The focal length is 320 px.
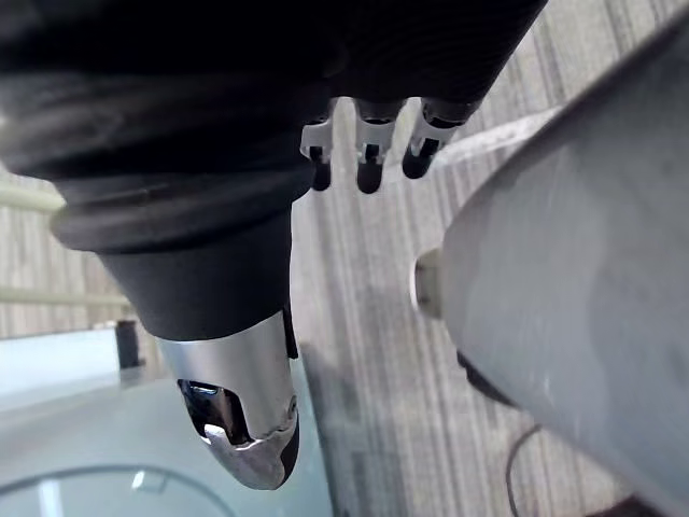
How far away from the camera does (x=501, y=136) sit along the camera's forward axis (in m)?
0.457

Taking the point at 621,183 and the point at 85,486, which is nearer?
the point at 621,183

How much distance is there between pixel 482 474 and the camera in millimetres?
448

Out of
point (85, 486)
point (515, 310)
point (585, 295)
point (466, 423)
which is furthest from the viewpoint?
point (466, 423)

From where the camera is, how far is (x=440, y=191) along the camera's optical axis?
489 millimetres

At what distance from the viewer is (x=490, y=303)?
0.104 metres

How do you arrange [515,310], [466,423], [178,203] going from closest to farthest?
[178,203] < [515,310] < [466,423]

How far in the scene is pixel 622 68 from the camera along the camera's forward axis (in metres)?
0.075

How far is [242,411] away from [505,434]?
481 mm

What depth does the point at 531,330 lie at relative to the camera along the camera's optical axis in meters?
0.090

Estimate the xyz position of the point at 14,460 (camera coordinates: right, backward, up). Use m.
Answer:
(-0.239, -0.233, -0.142)

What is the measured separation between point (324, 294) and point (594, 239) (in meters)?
0.508

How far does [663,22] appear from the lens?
37.6cm

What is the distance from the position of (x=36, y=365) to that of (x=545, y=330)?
911mm

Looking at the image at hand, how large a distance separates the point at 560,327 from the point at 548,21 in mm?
551

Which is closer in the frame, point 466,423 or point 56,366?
point 466,423

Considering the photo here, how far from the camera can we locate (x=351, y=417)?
0.539 meters

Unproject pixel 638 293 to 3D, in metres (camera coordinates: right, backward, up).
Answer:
(0.060, -0.064, -0.005)

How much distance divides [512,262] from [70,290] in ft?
3.771

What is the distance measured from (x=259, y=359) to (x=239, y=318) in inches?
0.48

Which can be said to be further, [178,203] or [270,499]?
[270,499]

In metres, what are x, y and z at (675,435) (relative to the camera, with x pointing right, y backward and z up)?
(0.066, -0.062, -0.033)

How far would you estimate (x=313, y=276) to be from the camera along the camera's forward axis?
58.3cm
